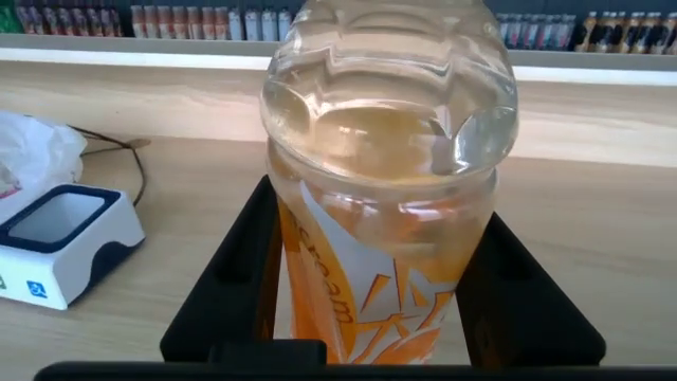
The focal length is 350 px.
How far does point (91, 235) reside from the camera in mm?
338

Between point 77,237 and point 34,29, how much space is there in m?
1.953

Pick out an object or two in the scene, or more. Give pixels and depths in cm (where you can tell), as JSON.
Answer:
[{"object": "bottle", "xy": [386, 180]}, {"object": "scanner", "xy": [58, 241], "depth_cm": 32.1}]

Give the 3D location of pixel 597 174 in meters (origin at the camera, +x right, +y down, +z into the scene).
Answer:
(0.398, -0.027, 0.535)

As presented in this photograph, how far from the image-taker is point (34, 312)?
1.074ft

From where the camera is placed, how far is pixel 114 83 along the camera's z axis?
63.0 cm

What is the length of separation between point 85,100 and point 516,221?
767 mm

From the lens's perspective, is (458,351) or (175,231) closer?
(458,351)

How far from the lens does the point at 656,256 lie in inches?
15.49

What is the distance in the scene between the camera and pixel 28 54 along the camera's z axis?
0.536 metres

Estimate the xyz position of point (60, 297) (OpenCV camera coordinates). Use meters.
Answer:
(-0.250, 0.096, 0.314)

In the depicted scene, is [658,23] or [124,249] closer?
[124,249]

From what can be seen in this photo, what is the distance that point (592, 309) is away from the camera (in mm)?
334

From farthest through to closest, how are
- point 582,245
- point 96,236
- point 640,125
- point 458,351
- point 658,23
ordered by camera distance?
1. point 658,23
2. point 640,125
3. point 582,245
4. point 96,236
5. point 458,351

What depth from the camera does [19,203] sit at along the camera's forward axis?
40.7cm

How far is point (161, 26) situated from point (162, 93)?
51.32 inches

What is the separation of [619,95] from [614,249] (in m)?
0.238

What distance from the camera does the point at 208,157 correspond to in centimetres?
59.2
